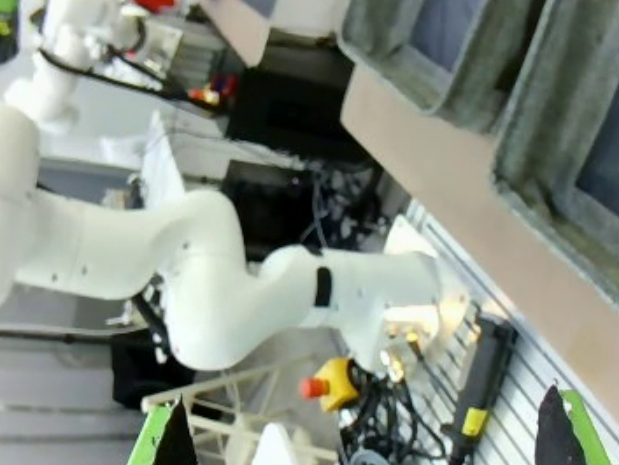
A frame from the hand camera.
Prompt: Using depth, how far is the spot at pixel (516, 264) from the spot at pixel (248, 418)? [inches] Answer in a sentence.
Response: The segment joining the spot at pixel (516, 264) and the spot at pixel (248, 418) has a length of 86.2 in.

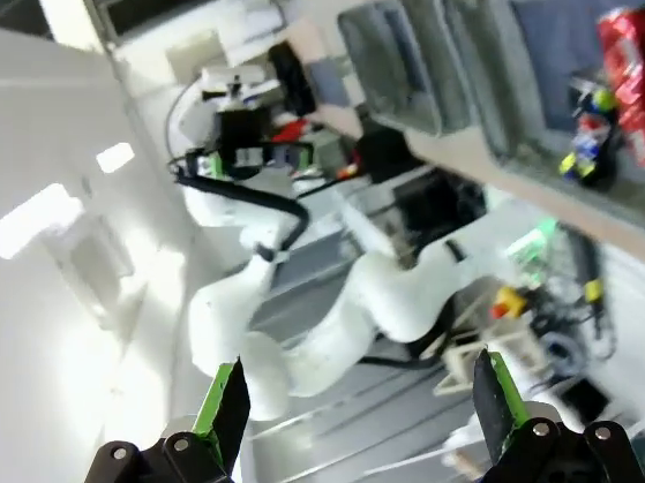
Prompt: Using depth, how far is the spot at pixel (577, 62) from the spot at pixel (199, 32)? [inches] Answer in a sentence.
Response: The segment joining the spot at pixel (577, 62) and the spot at pixel (199, 32) has a length of 232.0 in.

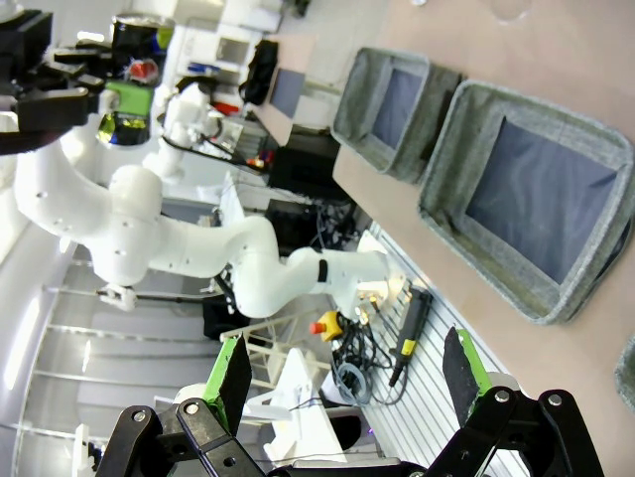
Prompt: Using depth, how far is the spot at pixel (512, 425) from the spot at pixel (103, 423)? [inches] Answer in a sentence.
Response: The segment joining the spot at pixel (512, 425) and the spot at pixel (103, 423) has a length of 150.1 in.

